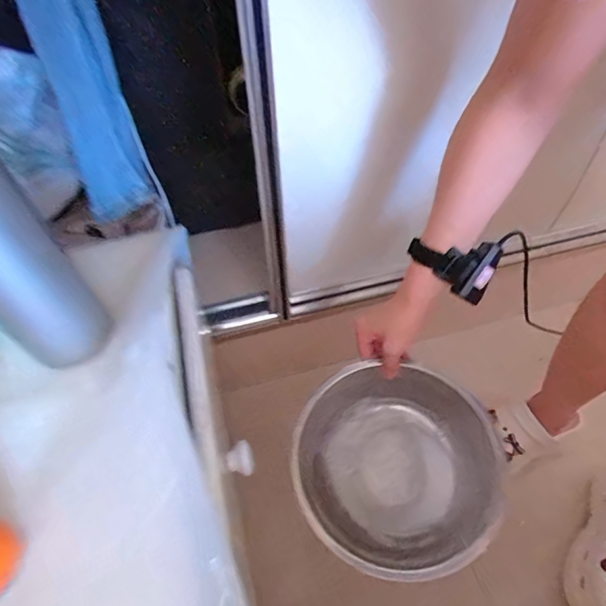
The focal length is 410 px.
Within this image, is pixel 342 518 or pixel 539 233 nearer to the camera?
pixel 342 518

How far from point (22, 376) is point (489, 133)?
42.8cm

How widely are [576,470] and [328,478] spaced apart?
493 mm

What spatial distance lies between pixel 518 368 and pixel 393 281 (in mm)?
384

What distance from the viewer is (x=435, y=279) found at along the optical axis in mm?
444

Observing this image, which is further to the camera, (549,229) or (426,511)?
(549,229)

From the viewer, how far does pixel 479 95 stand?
0.355 meters

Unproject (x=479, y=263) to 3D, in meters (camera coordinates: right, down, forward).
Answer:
(0.195, -0.044, 0.460)

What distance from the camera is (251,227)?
93.0cm

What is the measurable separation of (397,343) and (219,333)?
33.5 cm

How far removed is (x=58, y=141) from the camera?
62.6cm

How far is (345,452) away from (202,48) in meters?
0.579

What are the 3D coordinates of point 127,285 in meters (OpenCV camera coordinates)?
(-0.153, -0.015, 0.360)

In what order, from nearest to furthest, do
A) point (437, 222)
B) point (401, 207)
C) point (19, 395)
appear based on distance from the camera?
1. point (19, 395)
2. point (437, 222)
3. point (401, 207)

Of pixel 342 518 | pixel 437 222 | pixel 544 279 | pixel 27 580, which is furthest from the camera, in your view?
pixel 544 279

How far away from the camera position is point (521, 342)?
0.891 m

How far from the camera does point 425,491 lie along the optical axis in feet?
1.628

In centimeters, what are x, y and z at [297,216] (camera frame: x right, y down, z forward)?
(-0.7, -11.7, 55.8)

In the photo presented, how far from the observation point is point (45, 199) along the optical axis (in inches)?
26.22

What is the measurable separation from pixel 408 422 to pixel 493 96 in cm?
38.6

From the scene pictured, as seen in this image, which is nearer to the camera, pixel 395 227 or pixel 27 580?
pixel 27 580

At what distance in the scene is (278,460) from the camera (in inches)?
34.49

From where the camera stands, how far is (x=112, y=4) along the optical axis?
44.4 cm
